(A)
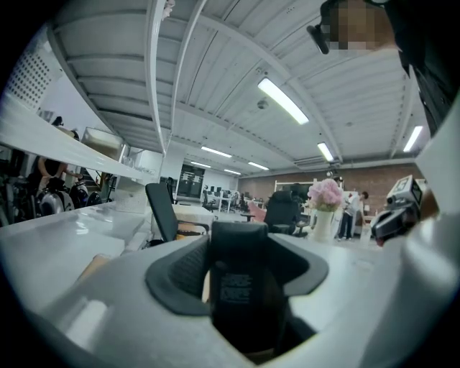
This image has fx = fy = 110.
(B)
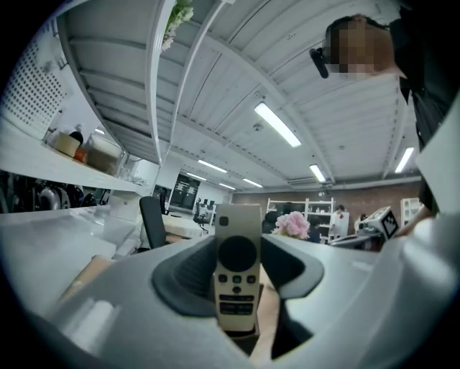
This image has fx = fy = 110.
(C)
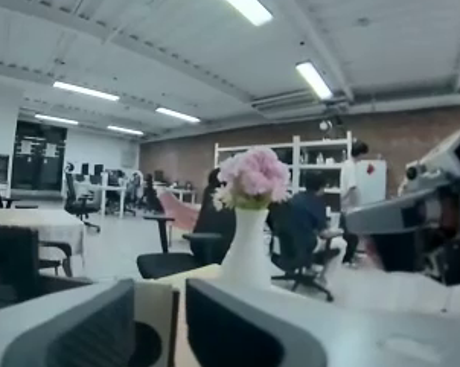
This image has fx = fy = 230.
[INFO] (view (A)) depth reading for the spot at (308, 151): 11.5 ft
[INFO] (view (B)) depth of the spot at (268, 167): 12.9 ft
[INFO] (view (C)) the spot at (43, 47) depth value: 7.4 ft
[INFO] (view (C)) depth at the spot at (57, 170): 12.9 ft
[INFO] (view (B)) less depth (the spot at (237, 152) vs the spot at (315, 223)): the spot at (315, 223)
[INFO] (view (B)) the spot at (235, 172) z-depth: 16.3 ft
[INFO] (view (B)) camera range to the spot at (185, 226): 4.7 ft
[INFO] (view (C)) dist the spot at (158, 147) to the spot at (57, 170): 8.2 ft
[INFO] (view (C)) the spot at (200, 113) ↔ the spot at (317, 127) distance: 8.2 ft
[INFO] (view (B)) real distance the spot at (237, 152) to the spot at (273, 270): 10.7 ft
